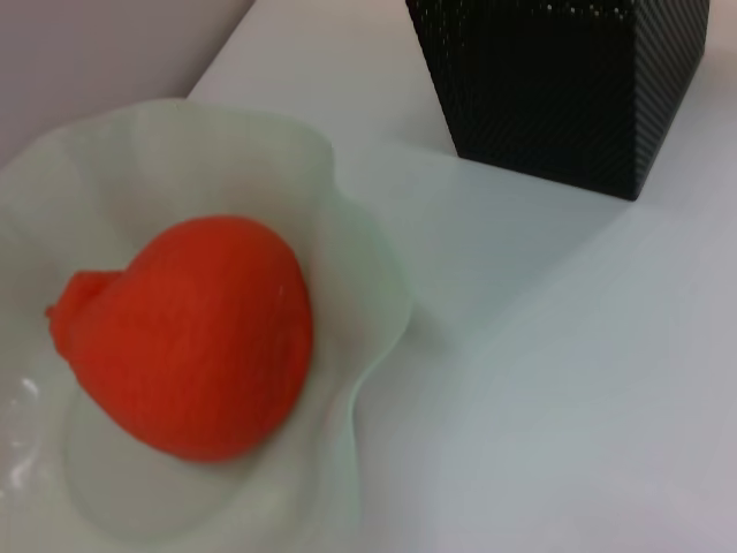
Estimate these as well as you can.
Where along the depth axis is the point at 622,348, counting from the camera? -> about 22.8 cm
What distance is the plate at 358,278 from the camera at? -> about 22.9 cm
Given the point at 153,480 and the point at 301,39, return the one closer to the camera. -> the point at 153,480
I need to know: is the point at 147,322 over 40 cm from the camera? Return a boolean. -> false
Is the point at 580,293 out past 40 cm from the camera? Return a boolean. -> false
